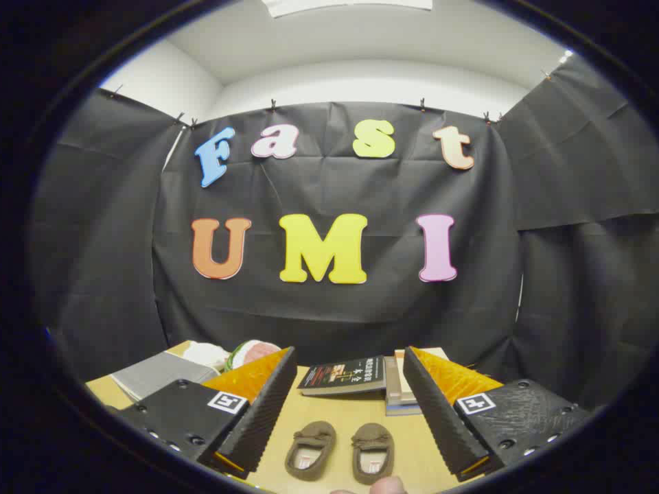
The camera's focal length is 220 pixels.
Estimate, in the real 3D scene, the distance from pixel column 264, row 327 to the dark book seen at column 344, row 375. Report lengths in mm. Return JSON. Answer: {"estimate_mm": 455}
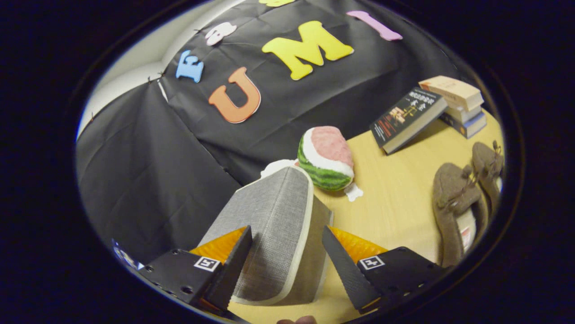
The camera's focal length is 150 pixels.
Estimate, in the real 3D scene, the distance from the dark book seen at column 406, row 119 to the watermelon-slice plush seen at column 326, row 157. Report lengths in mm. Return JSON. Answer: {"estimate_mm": 274}
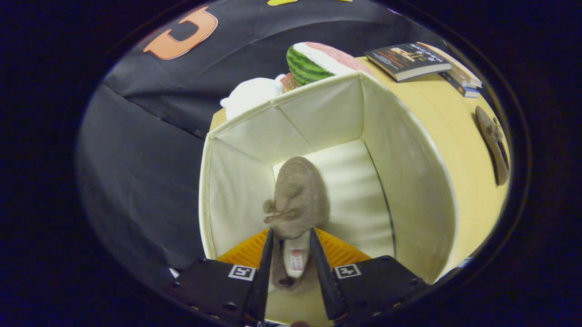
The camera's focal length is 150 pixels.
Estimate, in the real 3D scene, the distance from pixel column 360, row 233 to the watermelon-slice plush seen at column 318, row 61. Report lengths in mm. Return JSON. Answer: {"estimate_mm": 319}
